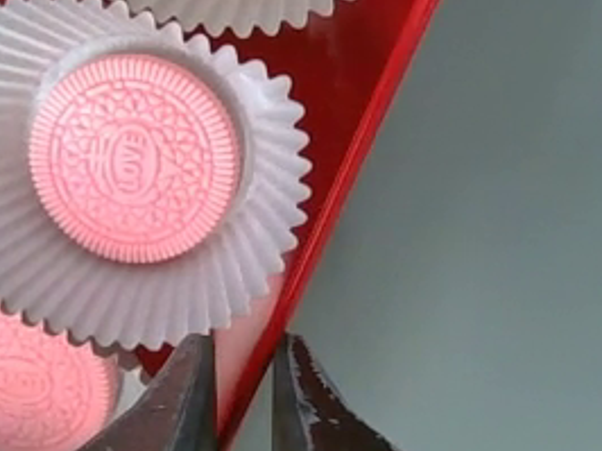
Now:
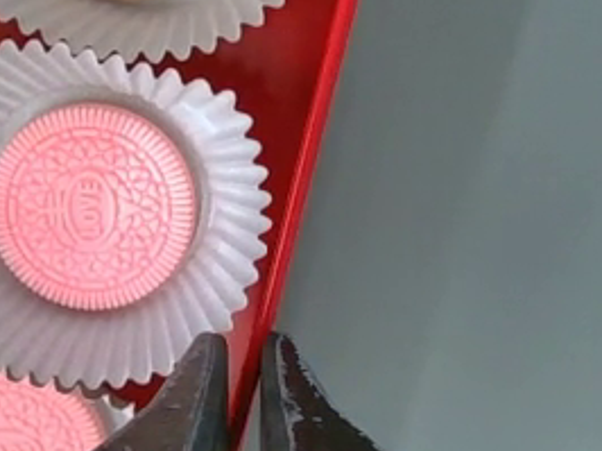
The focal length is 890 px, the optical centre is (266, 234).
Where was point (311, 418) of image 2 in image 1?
on the gripper
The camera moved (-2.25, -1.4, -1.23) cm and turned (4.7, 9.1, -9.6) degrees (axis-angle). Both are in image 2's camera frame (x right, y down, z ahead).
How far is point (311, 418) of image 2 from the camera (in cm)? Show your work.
Match in image 1: it moves with the camera, so can't triangulate
Depth ≈ 10.5 cm
